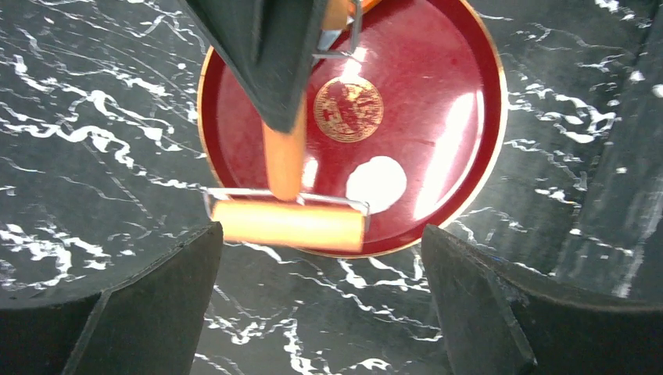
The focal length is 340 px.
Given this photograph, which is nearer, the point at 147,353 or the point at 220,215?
the point at 147,353

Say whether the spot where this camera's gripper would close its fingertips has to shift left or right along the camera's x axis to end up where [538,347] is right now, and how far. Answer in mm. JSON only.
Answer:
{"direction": "right", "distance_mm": 46}

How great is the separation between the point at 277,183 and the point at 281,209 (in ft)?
0.120

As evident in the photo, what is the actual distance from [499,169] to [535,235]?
7.7 centimetres

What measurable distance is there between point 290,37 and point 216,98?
249 mm

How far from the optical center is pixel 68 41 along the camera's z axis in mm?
377

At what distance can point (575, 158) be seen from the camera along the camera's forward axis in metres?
0.342

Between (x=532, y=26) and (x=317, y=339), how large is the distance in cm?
39.6

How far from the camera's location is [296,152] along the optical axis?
7.45 inches

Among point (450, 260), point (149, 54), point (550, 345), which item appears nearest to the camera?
point (550, 345)

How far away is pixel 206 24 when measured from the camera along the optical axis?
13.4cm

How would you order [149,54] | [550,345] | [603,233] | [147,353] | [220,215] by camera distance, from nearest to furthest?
1. [550,345]
2. [147,353]
3. [220,215]
4. [603,233]
5. [149,54]

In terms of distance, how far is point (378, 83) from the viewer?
35.2 centimetres

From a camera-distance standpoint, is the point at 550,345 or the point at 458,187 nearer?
the point at 550,345

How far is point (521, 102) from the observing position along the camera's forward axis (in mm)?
346

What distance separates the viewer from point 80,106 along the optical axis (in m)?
0.375

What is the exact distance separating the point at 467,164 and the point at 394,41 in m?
0.148

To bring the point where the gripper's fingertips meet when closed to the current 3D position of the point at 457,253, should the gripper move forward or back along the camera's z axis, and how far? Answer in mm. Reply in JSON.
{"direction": "back", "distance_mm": 39}

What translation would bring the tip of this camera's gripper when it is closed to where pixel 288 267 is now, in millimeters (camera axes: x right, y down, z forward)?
(-36, 63, 208)

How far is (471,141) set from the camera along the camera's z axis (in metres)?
0.344

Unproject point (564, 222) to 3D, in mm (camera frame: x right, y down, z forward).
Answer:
(245, 32, 342)

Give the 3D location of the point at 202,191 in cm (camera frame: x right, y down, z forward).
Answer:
(-13.2, 0.1, 36.4)

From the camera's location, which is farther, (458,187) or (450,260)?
(458,187)

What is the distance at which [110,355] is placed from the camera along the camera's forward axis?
0.241ft

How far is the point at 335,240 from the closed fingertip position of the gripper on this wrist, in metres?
0.086

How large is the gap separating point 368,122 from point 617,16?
0.276 metres

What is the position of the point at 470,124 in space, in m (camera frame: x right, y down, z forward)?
(0.148, -0.068, 0.345)
